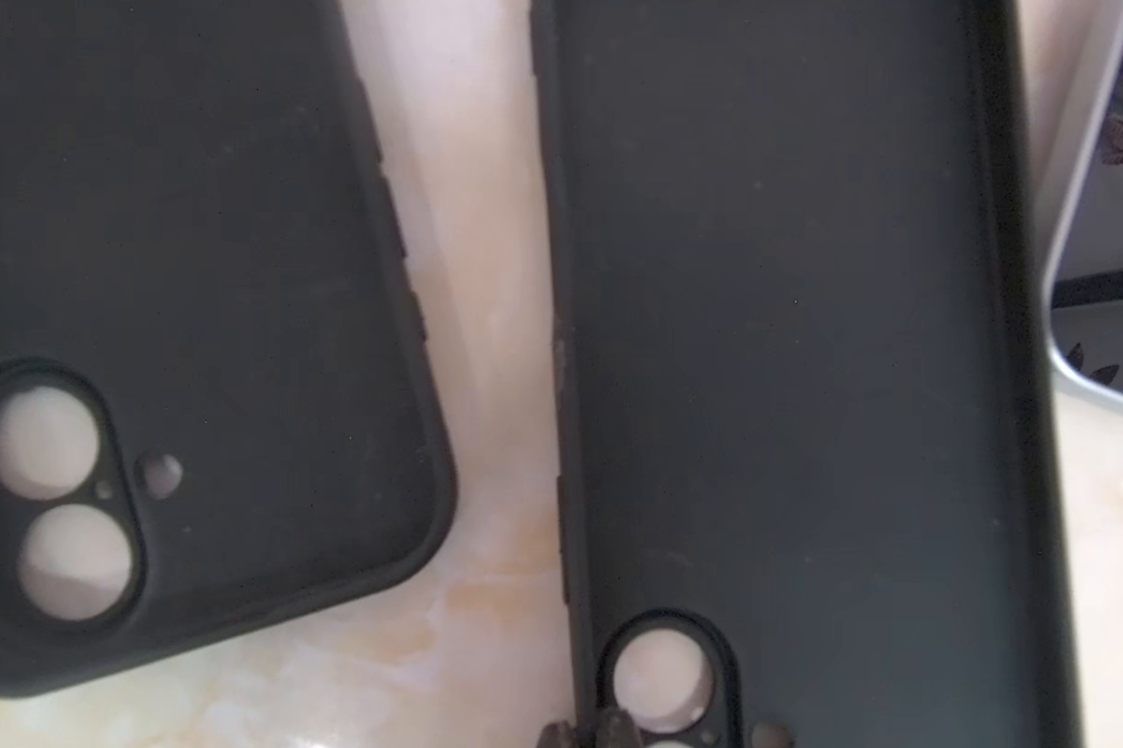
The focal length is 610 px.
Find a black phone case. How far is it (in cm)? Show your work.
Position in the image: (811, 477)
Endpoints: (560, 426), (1047, 384)
Apparent size = √((1047 − 560)² + (426 − 384)²) = 489 px
Real size ≈ 7.7 cm
Distance from the camera = focal length × real size / apparent size = 610 × 7.7 / 489 = 9.6 cm
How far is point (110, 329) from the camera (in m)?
0.090
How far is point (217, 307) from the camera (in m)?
0.091
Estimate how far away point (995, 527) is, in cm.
10.0
